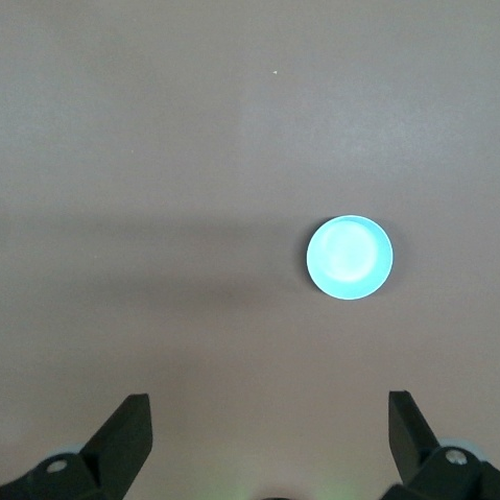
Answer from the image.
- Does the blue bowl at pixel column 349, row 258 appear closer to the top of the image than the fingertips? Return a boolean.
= True
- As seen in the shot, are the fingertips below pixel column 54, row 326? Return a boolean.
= True
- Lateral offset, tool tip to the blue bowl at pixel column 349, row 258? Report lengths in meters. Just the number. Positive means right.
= 0.091
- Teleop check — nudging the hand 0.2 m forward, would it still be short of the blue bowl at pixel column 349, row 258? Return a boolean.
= True
